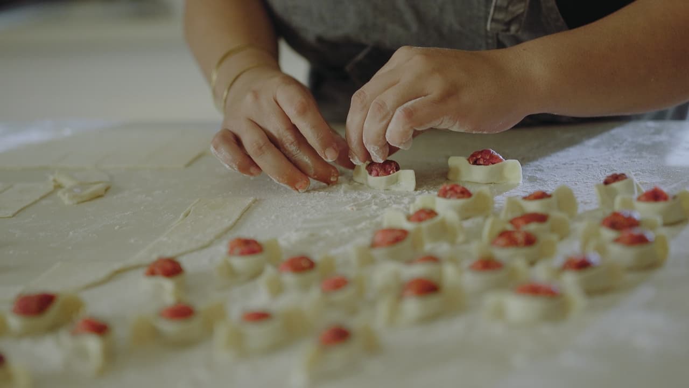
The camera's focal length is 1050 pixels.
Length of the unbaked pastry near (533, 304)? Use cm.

It measures roughly 5.7 centimetres.

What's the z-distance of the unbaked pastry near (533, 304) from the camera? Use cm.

Looks like 58.4 centimetres.

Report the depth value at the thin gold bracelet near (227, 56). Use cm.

Depth: 94.0 centimetres.

